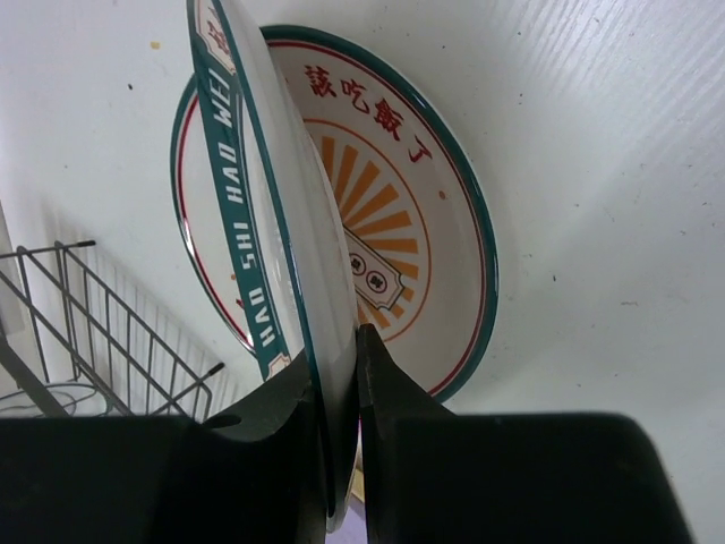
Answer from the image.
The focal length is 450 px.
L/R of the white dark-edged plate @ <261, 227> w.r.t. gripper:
Left
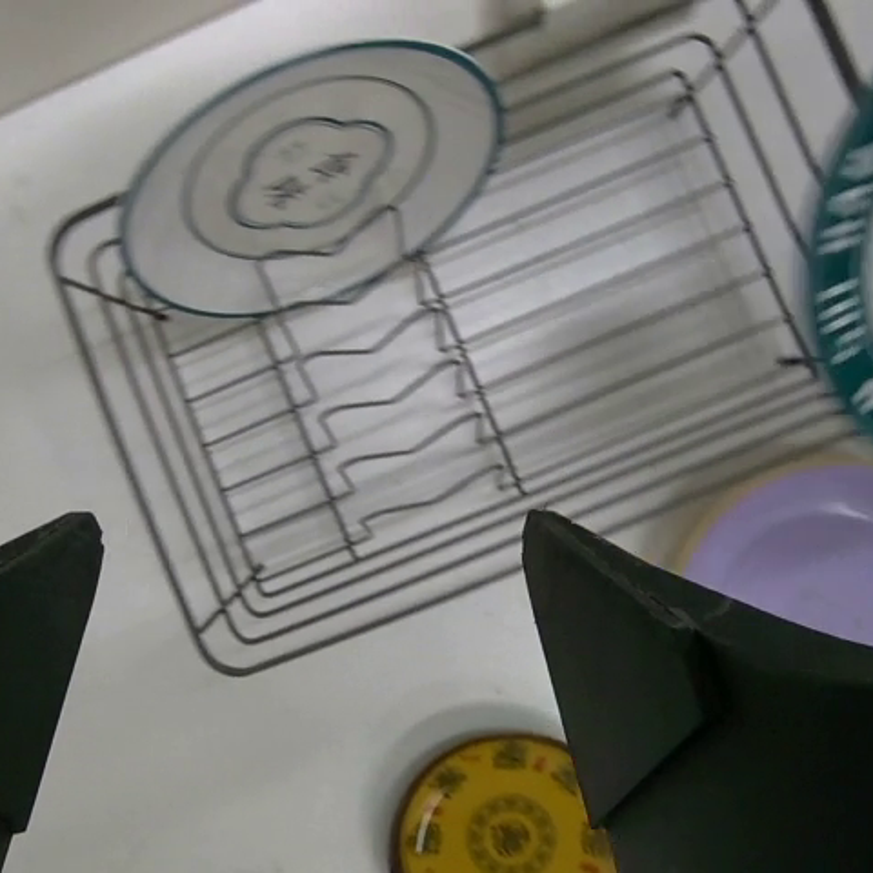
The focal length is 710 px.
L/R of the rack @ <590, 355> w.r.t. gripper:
Right
